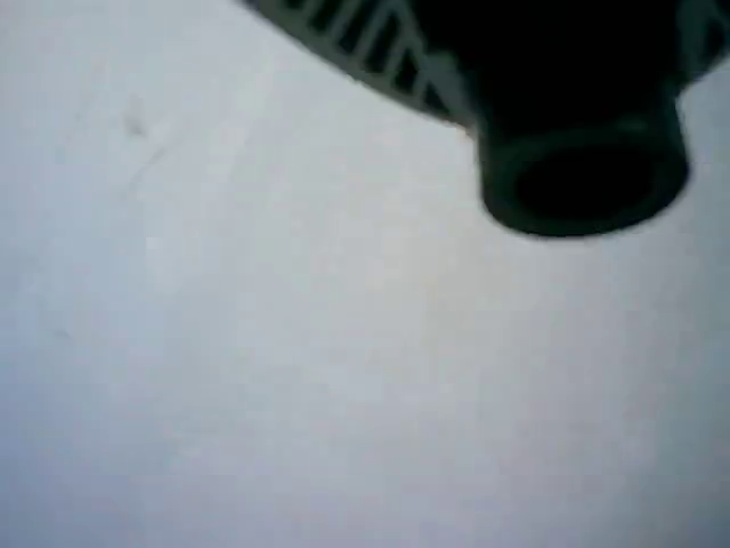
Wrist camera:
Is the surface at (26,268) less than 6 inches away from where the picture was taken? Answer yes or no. no
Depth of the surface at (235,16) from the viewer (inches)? about 7.3 inches
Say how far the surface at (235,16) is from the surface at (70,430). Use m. about 0.210 metres
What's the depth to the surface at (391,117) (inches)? about 7.8 inches
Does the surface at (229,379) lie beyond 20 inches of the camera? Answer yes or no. no
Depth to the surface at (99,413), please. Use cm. about 25.3 centimetres
